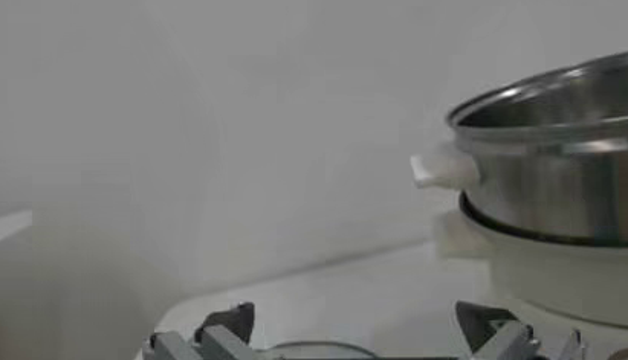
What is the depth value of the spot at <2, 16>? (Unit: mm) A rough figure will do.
695

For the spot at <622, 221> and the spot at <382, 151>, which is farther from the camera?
spot at <382, 151>

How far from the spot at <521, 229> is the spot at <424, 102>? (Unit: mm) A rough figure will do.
410

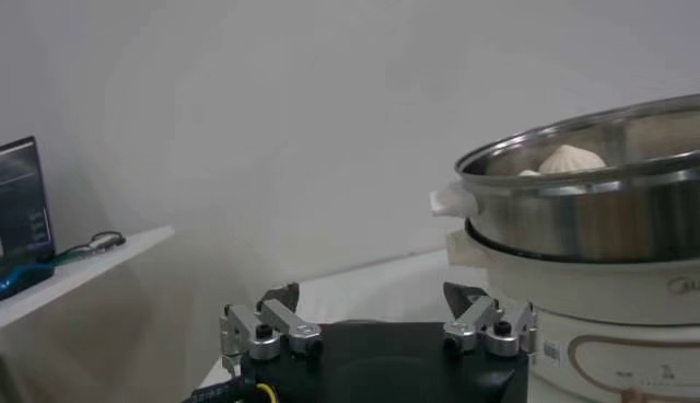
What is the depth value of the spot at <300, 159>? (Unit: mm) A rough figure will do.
731

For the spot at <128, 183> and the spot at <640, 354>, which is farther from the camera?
spot at <128, 183>

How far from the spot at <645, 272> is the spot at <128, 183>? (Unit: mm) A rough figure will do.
870

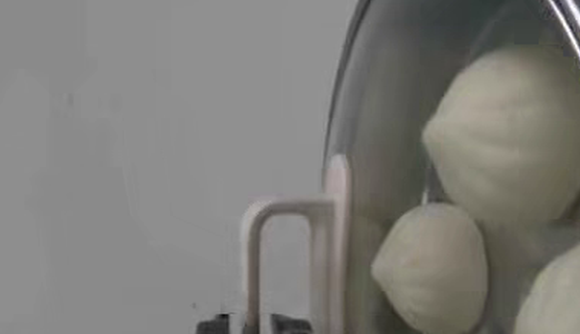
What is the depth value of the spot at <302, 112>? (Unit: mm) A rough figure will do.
567

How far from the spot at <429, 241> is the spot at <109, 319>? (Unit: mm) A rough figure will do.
390

